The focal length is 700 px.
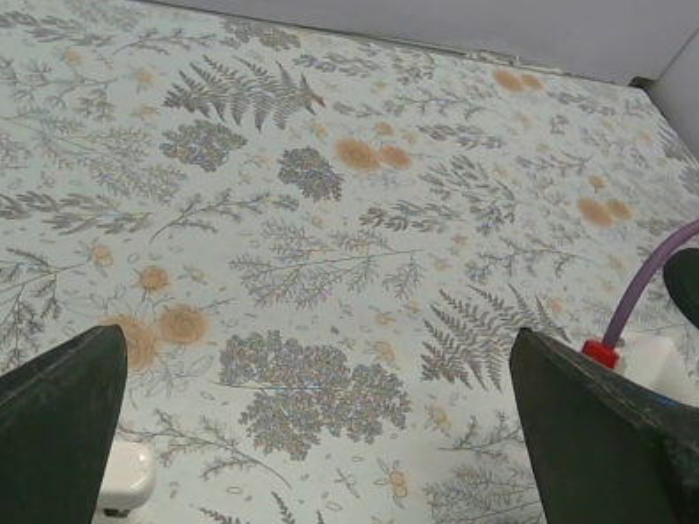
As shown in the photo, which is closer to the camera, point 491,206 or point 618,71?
point 491,206

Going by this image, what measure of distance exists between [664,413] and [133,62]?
0.562 metres

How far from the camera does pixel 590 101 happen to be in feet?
2.836

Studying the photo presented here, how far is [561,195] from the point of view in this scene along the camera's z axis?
2.310ft

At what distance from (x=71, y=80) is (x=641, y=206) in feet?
1.904

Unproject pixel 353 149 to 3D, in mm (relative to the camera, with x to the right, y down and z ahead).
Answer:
(3, -100, 618)

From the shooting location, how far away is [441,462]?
0.449 meters

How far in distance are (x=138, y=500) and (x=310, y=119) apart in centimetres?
39.0

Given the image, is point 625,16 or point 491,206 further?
point 625,16

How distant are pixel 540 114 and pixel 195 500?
0.597m

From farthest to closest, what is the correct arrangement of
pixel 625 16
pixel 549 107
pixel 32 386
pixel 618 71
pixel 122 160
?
pixel 618 71, pixel 625 16, pixel 549 107, pixel 122 160, pixel 32 386

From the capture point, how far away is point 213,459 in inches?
15.38

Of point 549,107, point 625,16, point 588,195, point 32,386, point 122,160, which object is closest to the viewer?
point 32,386

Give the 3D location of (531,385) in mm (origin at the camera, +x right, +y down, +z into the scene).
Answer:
(36, 24, 137)

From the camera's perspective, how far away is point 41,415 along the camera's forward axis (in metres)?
0.104

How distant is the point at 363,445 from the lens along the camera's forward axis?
0.435 metres

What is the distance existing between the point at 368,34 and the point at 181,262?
43.1 cm

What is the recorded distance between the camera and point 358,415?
17.60 inches

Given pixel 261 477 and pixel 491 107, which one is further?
pixel 491 107

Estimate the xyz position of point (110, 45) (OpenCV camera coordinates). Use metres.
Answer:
(-0.202, -0.184, 0.579)

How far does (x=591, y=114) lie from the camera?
33.27 inches

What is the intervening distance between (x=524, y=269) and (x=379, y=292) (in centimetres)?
15.4

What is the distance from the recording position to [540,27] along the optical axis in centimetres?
85.2
